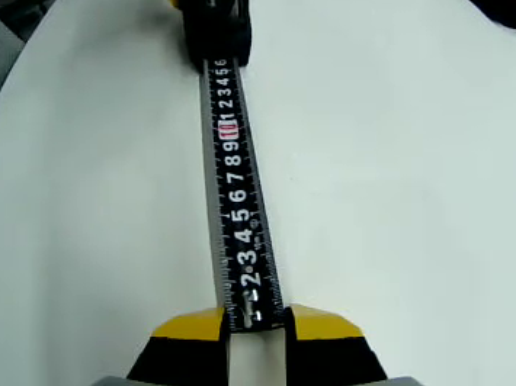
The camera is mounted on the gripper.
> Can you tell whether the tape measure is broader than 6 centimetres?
No.
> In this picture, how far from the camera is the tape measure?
Approximately 13.1 centimetres.
